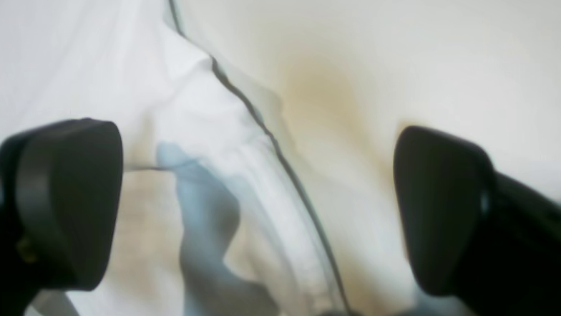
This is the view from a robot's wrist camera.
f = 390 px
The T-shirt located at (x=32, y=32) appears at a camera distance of 21.2 centimetres.
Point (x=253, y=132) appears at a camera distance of 15.3 centimetres.
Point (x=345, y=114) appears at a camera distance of 14.9 centimetres.
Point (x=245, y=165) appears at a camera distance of 15.0 centimetres.
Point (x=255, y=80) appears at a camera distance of 16.3 centimetres.
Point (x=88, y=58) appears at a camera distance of 19.6 centimetres.
